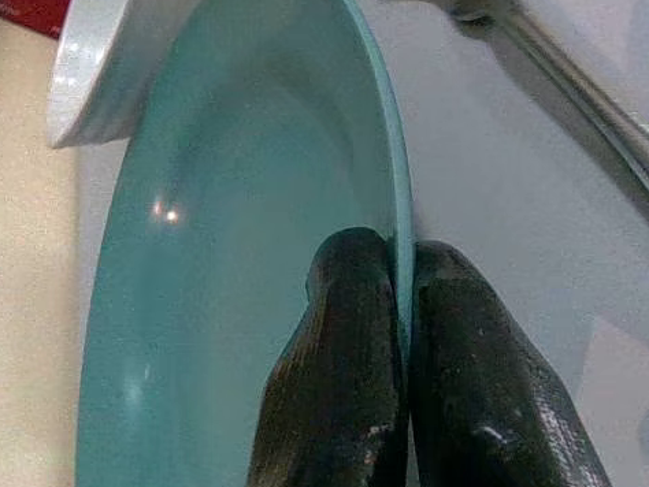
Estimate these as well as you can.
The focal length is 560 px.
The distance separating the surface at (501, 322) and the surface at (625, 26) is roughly 8cm.
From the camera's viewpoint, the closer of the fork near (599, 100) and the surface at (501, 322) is the surface at (501, 322).
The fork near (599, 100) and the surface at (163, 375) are 17cm apart.
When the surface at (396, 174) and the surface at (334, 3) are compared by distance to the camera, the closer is the surface at (396, 174).
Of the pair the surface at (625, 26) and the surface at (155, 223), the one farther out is the surface at (155, 223).
